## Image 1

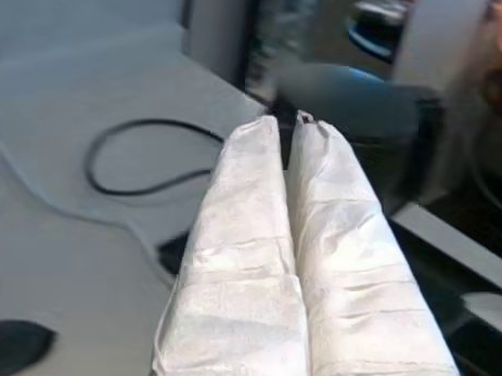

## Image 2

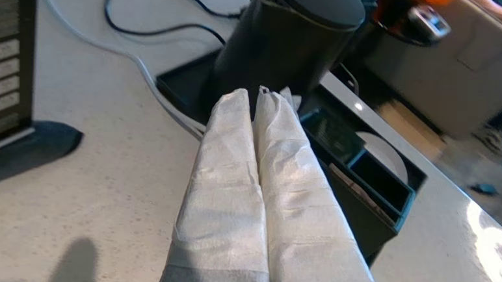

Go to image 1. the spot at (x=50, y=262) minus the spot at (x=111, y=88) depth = -281 mm
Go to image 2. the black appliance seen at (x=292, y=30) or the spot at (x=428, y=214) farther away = The spot at (x=428, y=214)
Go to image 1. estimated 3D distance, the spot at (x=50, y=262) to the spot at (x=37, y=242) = 32 mm
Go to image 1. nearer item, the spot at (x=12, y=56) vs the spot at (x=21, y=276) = The spot at (x=21, y=276)
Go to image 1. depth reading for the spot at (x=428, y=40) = 1533 mm
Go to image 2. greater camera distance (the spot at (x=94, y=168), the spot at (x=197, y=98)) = The spot at (x=197, y=98)
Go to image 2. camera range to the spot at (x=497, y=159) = 2290 mm
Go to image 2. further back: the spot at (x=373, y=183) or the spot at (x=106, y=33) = The spot at (x=106, y=33)
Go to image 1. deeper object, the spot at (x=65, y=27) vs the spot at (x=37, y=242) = The spot at (x=65, y=27)
